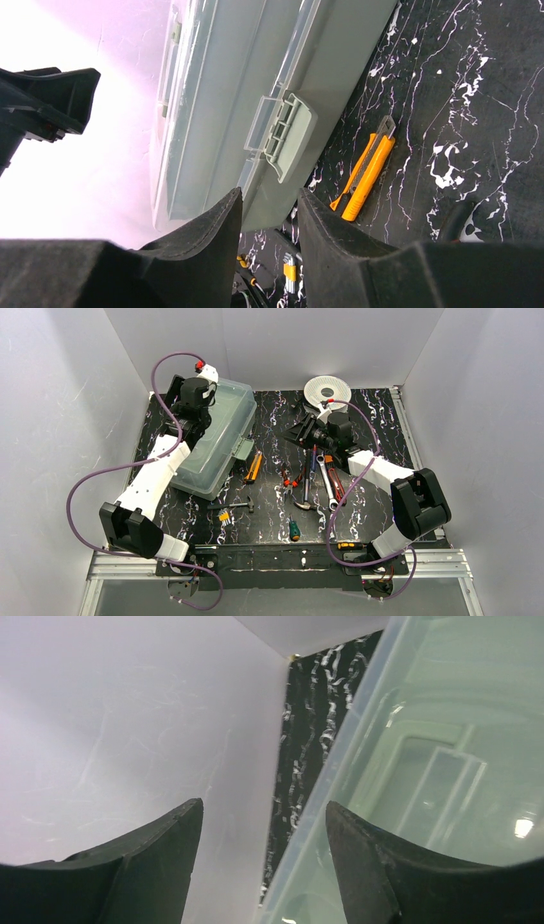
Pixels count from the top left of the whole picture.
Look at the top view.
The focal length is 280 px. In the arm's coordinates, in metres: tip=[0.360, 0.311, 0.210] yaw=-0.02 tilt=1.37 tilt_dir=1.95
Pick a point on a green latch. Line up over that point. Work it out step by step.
Green latch: pixel (289, 131)
Spot straight below the gripper: (455, 202)
Offset right in the picture ≈ -0.114 m
Offset up in the picture ≈ 0.084 m
Picture right, in the arm's axes = (cos(yaw), sin(yaw)) = (cos(-0.02), sin(-0.02)) = (1.000, -0.020)
Picture up, in the arm's axes = (-sin(yaw), cos(yaw)) = (0.020, 1.000)
Move = offset right × picture right + offset up × picture up = -0.114 × (1.000, -0.020) + 0.084 × (0.020, 1.000) = (-0.112, 0.086) m
New position = tip + move = (0.360, 0.311) + (-0.112, 0.086) = (0.248, 0.397) m
Length of the move = √((-0.112)² + 0.086²) = 0.141 m
Lined up before moving (within 0.02 m)? 0.141 ≥ 0.02, so no
